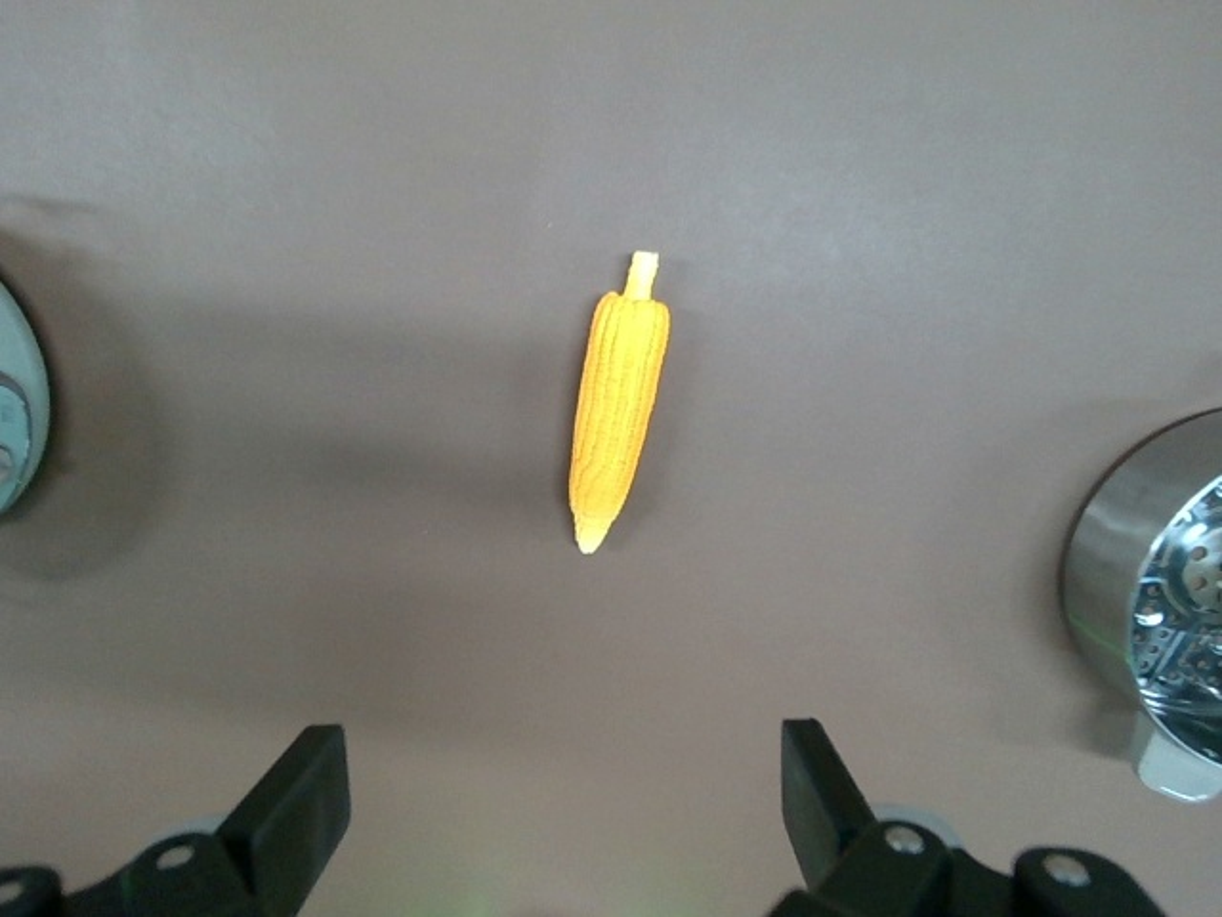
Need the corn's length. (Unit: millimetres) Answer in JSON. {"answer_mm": 206}
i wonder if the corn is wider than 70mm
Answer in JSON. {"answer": false}
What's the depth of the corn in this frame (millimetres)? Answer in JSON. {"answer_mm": 463}
